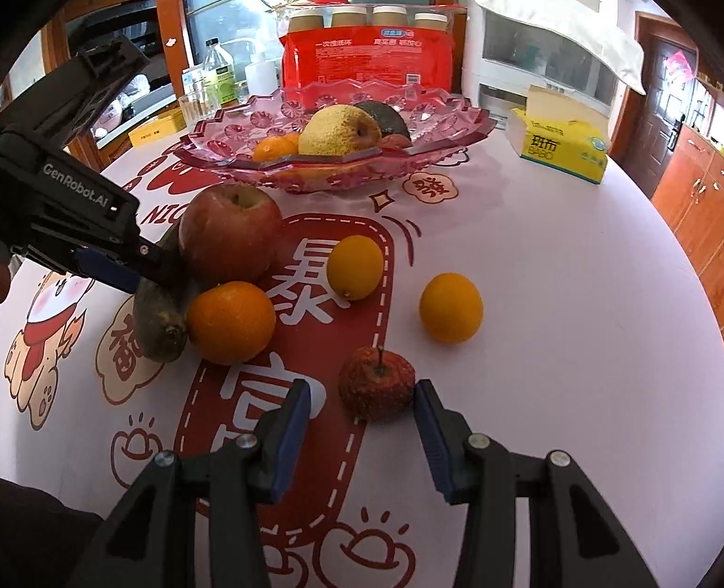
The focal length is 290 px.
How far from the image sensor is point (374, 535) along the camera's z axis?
0.285 ft

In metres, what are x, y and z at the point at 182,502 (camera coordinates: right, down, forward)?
(-0.050, 0.056, 0.051)

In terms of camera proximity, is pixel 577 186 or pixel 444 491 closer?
pixel 444 491

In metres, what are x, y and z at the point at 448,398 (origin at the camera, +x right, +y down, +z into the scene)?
(0.042, 0.049, 0.125)

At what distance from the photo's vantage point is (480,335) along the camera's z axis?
0.478ft

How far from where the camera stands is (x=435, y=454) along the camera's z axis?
7.8cm

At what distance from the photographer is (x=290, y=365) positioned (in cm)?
13.8

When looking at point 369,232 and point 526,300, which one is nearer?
point 526,300

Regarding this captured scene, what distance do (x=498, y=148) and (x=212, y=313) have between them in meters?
0.376

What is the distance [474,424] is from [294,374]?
0.090 metres

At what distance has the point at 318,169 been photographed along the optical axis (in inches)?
5.63

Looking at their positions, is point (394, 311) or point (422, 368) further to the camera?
point (394, 311)

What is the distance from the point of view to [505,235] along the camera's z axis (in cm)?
19.7

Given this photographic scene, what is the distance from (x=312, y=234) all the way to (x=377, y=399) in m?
0.132

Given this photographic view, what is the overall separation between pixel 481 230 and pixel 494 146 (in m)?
0.205

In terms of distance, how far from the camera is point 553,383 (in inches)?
4.91

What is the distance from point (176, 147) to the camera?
0.388 metres
